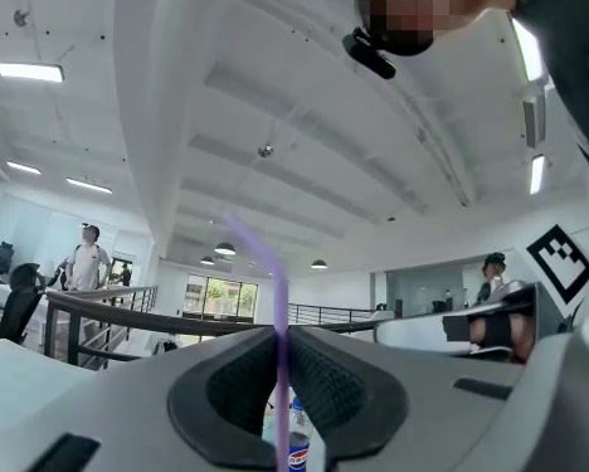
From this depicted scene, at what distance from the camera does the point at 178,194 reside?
4583 millimetres

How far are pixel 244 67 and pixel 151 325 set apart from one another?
2855 mm

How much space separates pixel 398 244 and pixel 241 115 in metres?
5.44

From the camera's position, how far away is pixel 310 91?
7.316ft

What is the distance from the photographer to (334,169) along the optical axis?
3.98 metres

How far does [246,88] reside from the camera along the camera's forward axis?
2.16 m

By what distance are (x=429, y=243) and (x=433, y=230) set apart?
1.232 ft

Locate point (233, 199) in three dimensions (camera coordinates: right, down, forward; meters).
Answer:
(-1.683, -1.021, 5.034)

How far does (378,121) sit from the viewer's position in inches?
101.93

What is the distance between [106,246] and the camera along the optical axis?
12.107ft

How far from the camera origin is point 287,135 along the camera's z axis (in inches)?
122.67

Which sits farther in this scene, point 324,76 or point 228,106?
point 228,106

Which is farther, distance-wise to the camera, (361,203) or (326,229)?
(326,229)

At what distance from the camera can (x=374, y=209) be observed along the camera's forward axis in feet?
18.15

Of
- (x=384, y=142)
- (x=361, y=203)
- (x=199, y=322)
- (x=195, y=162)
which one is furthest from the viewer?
(x=361, y=203)

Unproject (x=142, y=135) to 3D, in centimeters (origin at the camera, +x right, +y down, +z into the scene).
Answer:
(-116.1, -79.3, 111.4)

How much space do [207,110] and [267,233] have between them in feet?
16.50

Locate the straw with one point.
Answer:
(280, 351)
